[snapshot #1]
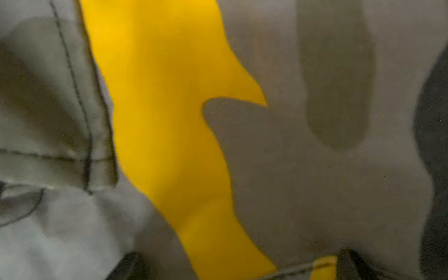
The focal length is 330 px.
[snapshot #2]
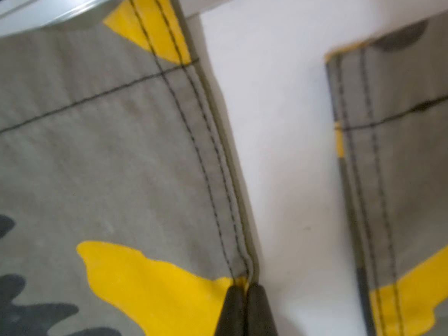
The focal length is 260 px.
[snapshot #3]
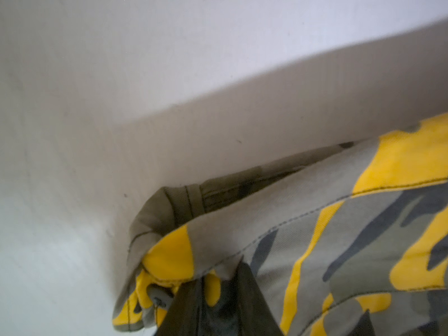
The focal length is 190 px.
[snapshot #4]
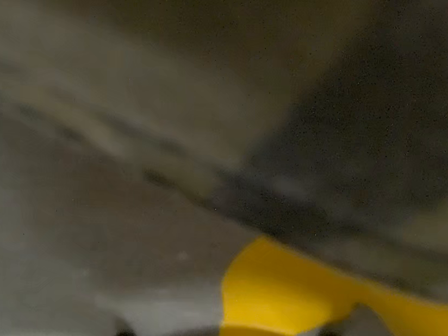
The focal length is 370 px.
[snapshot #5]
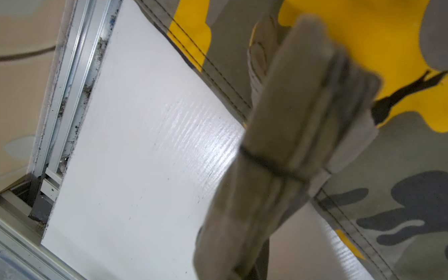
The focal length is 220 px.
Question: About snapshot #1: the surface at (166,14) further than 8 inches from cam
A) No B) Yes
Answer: A)

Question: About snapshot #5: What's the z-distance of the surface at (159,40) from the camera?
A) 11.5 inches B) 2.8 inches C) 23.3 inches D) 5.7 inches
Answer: D)

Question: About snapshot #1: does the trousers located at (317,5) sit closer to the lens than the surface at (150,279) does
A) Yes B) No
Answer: A)

